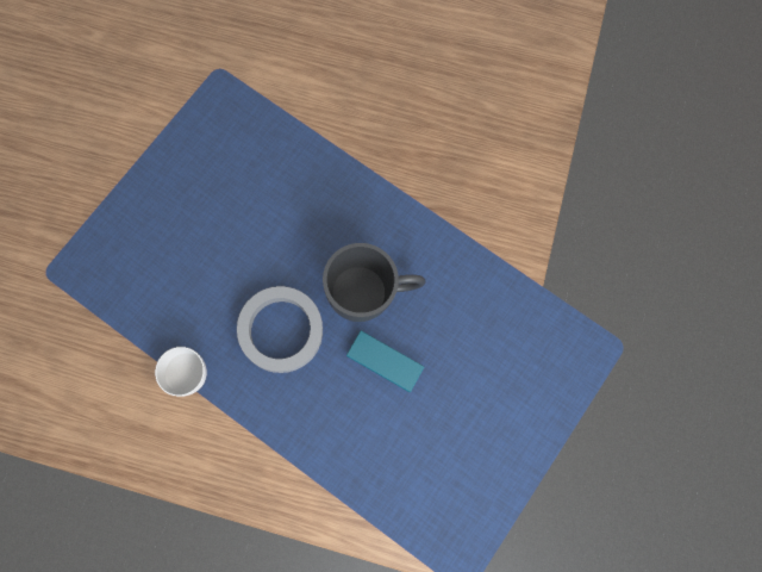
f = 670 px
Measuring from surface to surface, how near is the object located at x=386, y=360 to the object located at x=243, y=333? Approx. 3.6 cm
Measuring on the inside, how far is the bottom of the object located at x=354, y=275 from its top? Approx. 7.5 cm
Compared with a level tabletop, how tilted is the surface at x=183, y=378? Approx. 0°
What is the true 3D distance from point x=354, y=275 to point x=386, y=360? Approx. 11.5 cm
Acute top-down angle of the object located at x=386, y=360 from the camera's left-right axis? Approx. 29°
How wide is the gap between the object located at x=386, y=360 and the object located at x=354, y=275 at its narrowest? Approx. 1.0 cm
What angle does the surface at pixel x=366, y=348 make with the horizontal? Approx. 0°
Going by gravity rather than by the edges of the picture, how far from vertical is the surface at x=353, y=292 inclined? Approx. 90°
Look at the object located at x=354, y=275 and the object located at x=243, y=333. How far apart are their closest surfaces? Approx. 1.6 cm
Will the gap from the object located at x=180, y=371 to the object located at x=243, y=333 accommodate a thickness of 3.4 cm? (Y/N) Y
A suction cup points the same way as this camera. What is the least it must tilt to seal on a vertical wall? Approx. 77°
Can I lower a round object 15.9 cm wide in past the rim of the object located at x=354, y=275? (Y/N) N
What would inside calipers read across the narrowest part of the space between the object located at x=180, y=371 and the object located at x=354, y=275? Approx. 16.6 cm
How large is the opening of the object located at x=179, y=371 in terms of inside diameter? Approx. 5.6 cm
